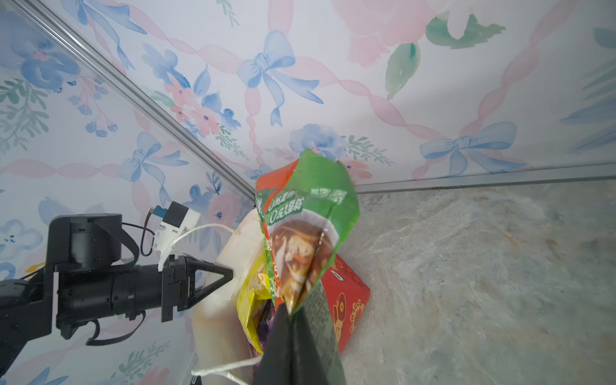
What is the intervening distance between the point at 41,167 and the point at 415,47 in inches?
30.14

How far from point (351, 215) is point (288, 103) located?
0.440 m

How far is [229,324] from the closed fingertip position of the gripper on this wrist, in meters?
0.347

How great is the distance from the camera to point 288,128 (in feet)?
1.789

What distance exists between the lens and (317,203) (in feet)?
0.307

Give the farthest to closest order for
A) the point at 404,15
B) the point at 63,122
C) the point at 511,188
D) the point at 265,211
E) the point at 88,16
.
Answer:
the point at 63,122, the point at 88,16, the point at 511,188, the point at 404,15, the point at 265,211

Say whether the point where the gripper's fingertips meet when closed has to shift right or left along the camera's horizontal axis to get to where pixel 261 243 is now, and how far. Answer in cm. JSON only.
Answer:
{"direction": "left", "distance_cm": 5.2}

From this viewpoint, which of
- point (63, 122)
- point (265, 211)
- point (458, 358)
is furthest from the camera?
point (63, 122)

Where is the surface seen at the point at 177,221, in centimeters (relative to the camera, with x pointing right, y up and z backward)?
(-17.2, -4.0, -33.0)

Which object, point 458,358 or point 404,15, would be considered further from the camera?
point 458,358

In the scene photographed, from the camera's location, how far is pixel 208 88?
0.528 metres

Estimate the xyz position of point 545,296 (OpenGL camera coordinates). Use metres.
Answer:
(0.360, -0.136, -0.306)

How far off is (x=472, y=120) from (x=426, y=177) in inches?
6.31

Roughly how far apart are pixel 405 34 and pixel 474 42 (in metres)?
0.090

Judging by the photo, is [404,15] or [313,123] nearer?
[404,15]

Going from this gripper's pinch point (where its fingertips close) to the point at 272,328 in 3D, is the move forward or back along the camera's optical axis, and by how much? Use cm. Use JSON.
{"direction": "back", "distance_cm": 1.8}

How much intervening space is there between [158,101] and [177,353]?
71.6 centimetres

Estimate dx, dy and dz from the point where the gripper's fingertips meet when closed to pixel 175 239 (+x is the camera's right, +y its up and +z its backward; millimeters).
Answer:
(-171, -15, -230)

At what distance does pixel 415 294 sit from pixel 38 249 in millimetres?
776

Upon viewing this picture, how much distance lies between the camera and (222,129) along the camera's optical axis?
2.097 feet

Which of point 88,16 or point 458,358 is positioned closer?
point 458,358

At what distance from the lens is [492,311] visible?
1.075 feet

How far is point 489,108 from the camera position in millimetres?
352

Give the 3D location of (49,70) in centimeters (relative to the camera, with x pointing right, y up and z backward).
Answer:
(-55.7, 26.7, -49.8)

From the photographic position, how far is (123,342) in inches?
22.30

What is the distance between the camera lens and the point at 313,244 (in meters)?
0.084

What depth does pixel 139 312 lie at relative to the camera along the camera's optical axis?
0.999 feet
